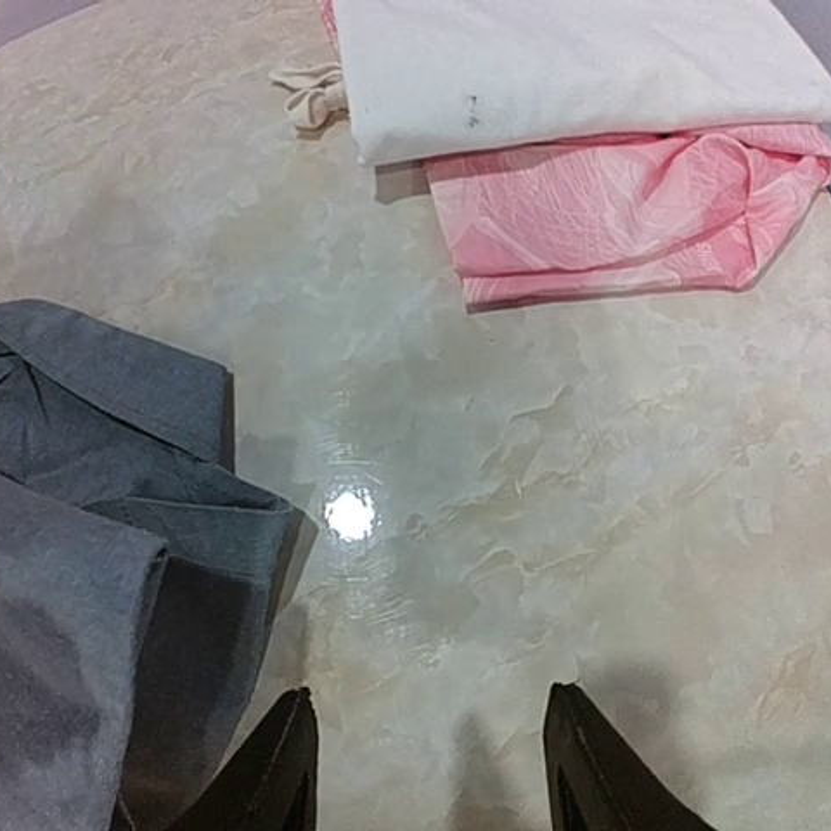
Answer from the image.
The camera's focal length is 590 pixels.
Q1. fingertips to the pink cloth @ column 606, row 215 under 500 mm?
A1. Yep

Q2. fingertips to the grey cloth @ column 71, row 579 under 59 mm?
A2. Nope

